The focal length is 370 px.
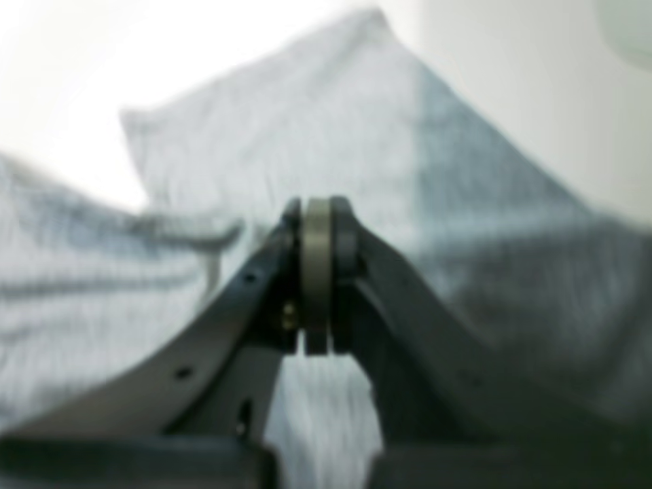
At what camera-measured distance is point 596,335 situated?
6.74 inches

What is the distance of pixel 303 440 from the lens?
162 millimetres

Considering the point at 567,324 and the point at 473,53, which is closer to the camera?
the point at 567,324

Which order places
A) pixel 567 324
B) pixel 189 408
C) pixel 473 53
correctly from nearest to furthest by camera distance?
pixel 189 408, pixel 567 324, pixel 473 53

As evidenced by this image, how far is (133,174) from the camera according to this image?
0.696 ft

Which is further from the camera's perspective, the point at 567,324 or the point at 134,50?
the point at 134,50

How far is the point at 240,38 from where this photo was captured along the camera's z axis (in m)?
0.250

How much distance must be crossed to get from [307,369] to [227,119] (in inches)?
5.98

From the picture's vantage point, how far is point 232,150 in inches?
8.49

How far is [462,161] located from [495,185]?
22mm

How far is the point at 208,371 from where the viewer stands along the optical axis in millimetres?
58

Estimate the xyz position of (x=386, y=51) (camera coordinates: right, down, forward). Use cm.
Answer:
(3.9, -12.6, 24.2)

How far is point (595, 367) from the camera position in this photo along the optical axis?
16.6cm

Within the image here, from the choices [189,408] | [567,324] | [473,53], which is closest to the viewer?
[189,408]

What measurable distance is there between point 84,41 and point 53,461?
305 millimetres

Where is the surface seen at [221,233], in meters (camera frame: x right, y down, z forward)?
(-0.055, -0.006, 0.197)

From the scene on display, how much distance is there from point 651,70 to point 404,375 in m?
0.280

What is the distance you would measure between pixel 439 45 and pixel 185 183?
0.182 m

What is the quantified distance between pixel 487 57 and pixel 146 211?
227 mm

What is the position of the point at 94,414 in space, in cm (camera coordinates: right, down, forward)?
(-3.1, 2.3, 4.9)

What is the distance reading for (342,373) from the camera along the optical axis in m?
0.168

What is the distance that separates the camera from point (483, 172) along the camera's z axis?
0.205m
